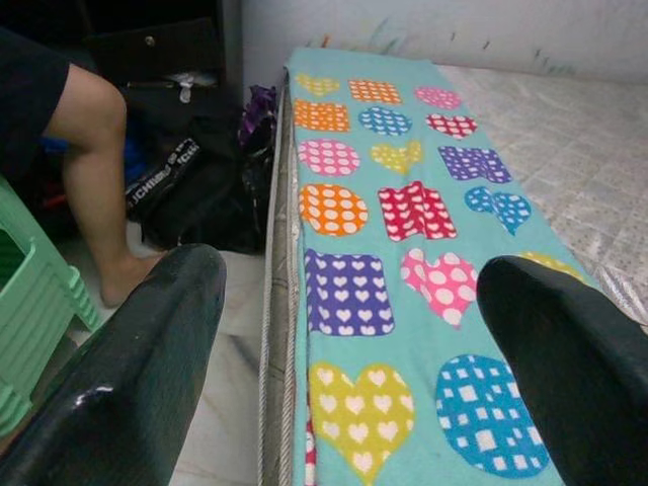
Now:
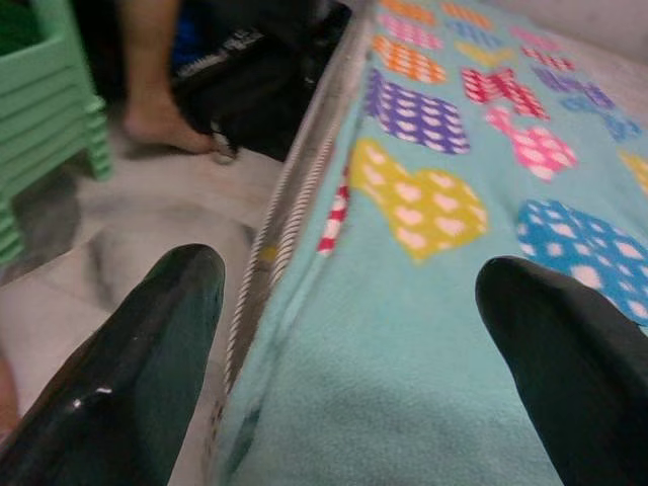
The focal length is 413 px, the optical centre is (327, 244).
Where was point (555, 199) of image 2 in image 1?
[462, 353]
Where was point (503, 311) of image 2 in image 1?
on the gripper
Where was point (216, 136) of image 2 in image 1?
hidden
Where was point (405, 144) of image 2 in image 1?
[346, 341]
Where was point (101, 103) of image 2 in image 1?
[78, 273]
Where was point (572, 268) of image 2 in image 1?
[476, 434]
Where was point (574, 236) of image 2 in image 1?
[476, 397]
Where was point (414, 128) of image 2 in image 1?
[350, 313]
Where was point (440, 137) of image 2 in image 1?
[371, 314]
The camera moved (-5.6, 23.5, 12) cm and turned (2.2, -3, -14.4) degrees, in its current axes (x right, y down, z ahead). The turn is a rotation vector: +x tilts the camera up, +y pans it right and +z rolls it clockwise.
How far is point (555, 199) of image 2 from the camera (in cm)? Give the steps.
In image 1: (462, 353)
Lens distortion: small
Corrected for the turn = (462, 353) rotated by (-2.2, 3, 14.4) degrees = (453, 406)
Disparity in y = 406 - 199 = 207 px
Pixels from centre = 406 - 244 = 162 px
Depth = (focal length * move down - pixels from centre * move ahead) / disparity = (413 * 23.5 - 162 * 12) / 207 = (9705.5 - 1944) / 207 = 7761.5 / 207 = 37.5 cm
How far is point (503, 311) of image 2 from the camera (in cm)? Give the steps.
In image 1: it moves with the camera, so can't triangulate
Estimated depth ≈ 9.2 cm
